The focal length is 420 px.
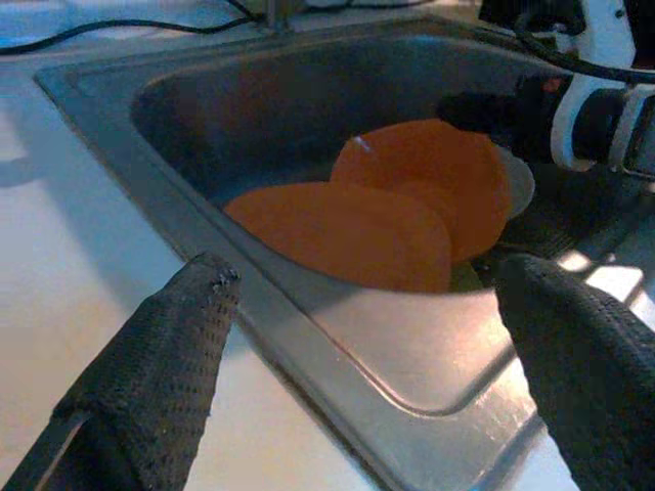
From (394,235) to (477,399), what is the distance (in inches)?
6.38

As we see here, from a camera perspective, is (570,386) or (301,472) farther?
(301,472)

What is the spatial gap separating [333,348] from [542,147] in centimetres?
21.3

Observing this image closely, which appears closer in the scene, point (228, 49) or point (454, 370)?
point (454, 370)

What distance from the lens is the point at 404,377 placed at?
0.150 m

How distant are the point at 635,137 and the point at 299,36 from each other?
36.8 centimetres

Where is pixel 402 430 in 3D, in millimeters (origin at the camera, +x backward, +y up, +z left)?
(-134, -57, -23)

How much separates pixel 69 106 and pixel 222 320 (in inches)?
11.66

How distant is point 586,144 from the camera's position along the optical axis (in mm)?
257

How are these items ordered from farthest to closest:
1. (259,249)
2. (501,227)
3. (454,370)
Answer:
(501,227)
(259,249)
(454,370)

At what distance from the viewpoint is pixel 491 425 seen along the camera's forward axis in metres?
0.137

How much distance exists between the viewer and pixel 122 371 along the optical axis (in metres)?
0.061

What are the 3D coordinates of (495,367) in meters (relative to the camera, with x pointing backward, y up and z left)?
(-0.157, -0.043, -0.062)

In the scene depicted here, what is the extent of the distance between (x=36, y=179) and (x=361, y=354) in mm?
212

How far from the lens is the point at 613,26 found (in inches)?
9.72

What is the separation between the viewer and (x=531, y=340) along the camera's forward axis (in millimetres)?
85

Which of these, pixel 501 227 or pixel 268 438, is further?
pixel 501 227

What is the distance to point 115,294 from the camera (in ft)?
0.581

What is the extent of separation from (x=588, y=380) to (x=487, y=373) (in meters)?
0.090

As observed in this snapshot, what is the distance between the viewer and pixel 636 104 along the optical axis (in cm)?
23.6

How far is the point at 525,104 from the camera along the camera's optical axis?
0.280 m

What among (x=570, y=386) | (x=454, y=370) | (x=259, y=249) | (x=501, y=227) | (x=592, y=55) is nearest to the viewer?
(x=570, y=386)

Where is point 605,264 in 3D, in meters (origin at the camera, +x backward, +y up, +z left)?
(-0.220, -0.006, -0.147)
